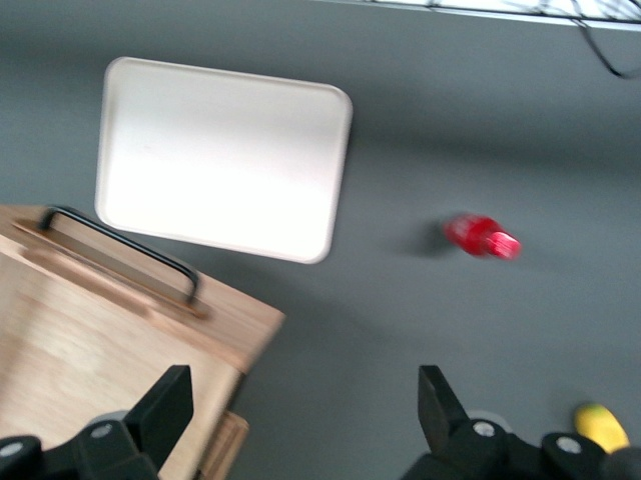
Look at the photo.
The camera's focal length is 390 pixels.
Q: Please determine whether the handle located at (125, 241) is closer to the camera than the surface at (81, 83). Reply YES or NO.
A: YES
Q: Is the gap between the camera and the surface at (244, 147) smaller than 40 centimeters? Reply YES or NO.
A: NO
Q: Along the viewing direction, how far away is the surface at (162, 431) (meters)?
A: 0.116
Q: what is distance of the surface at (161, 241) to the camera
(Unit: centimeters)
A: 62.8
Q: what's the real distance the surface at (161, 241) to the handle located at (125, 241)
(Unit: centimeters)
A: 23.6
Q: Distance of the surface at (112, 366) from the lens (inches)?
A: 17.1
